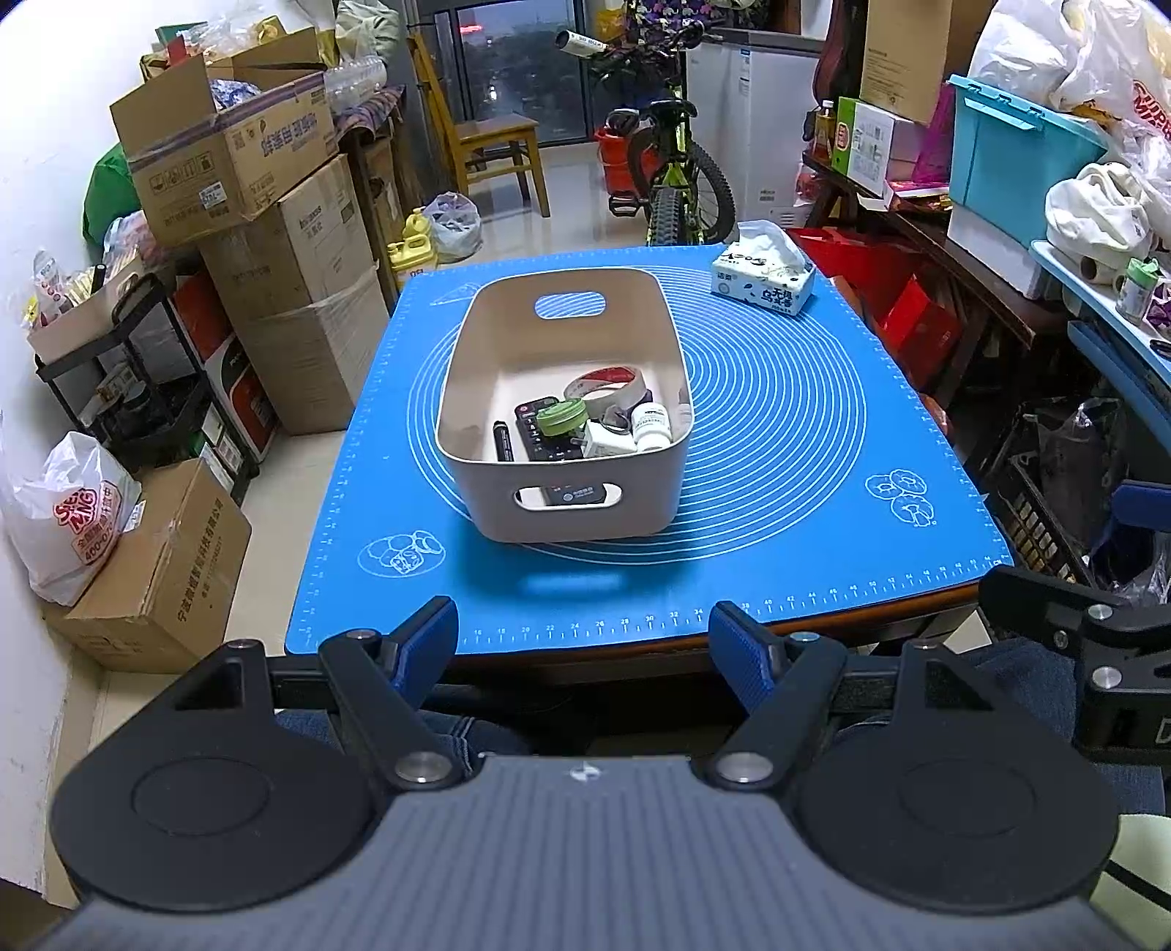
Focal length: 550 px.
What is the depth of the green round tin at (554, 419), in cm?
51.8
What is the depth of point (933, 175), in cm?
89.5
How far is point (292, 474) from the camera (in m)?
1.215
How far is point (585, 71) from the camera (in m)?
2.621
